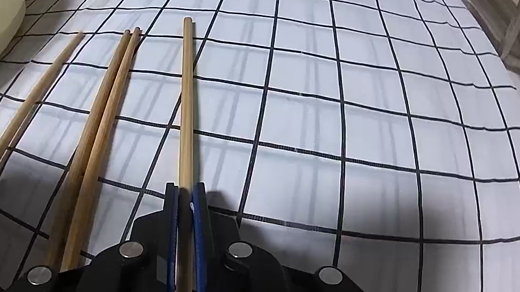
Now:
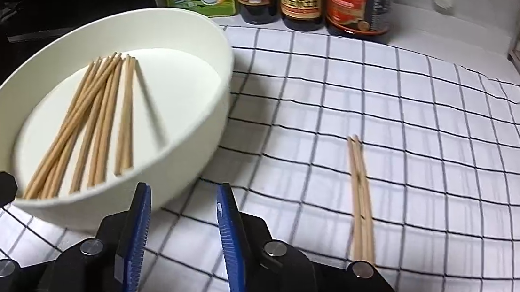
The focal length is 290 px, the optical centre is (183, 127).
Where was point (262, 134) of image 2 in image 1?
[42, 43]
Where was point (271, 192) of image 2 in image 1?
[21, 95]
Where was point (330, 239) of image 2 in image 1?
[56, 142]
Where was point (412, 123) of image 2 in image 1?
[233, 11]
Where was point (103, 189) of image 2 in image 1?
out of view
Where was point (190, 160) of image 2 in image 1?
out of view
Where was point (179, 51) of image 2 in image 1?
out of view
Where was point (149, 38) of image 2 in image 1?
out of view
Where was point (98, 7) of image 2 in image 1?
out of view
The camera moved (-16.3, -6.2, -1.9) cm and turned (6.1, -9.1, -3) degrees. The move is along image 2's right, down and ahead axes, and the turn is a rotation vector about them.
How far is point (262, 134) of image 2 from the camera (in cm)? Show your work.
Same point in image 1: (42, 43)
Lens distortion: too large to triangulate
Depth by eye ≈ 27.7 cm
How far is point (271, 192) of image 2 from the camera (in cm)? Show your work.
Same point in image 1: (21, 95)
Lens distortion: too large to triangulate
Depth by eye ≈ 23.2 cm
